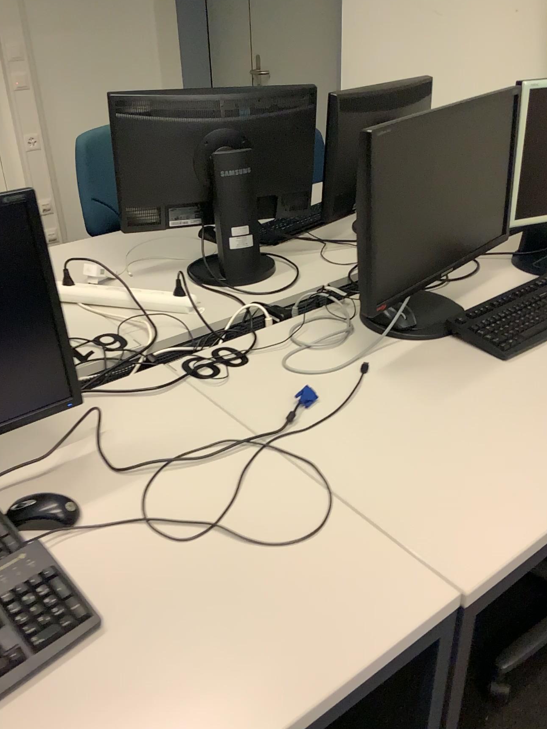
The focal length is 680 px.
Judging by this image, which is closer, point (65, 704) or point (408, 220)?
point (65, 704)

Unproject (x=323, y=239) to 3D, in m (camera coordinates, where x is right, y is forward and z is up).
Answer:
(0.15, 2.09, 0.39)

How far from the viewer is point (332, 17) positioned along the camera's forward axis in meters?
3.00

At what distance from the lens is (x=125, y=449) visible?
1.18 meters

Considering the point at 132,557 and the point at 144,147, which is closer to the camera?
the point at 132,557

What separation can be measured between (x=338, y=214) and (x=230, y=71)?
2209 mm

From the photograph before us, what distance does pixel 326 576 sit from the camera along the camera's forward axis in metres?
0.92

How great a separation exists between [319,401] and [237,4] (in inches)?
123

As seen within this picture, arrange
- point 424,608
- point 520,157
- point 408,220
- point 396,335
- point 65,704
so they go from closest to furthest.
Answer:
1. point 65,704
2. point 424,608
3. point 408,220
4. point 396,335
5. point 520,157

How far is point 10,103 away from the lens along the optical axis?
147 inches

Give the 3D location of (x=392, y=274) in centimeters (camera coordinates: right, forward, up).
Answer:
(25, 142, 19)

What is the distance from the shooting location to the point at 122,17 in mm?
3881

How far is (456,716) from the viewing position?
1.24 meters

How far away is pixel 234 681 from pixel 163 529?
0.28m

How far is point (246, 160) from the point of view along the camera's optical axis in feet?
5.64

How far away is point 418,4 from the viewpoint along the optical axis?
249 cm

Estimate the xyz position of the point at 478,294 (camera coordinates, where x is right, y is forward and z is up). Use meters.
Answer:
(0.51, 1.68, 0.18)

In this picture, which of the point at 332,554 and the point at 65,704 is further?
the point at 332,554

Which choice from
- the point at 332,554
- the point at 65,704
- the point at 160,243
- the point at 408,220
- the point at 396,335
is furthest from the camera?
the point at 160,243

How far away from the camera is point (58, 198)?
4007 millimetres

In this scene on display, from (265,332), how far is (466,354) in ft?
1.48

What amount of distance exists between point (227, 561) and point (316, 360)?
577mm

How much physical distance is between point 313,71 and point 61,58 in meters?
1.50
